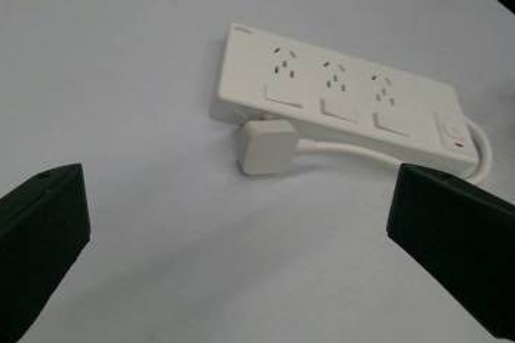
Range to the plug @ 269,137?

about 19.7 centimeters

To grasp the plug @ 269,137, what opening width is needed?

about 3.8 centimeters

